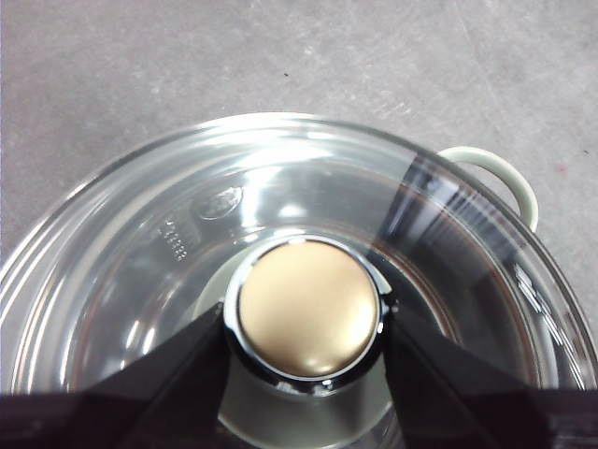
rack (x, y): not in view
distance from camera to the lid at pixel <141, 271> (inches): 7
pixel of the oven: no oven visible
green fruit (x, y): no green fruit visible
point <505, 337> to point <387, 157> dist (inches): 4
